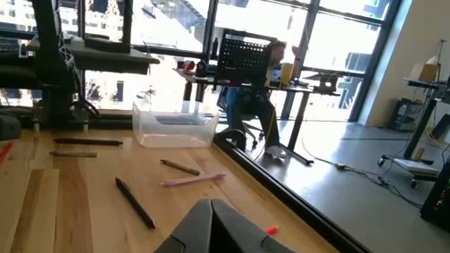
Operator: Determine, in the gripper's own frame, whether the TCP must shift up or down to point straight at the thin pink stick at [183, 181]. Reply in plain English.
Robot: For pointing at the thin pink stick at [183, 181], the required vertical shift in the end effector's frame is down.
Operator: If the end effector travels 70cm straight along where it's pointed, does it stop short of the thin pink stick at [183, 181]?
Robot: no
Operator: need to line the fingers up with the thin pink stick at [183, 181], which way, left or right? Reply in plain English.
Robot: To center on the thin pink stick at [183, 181], the arm must translate left.
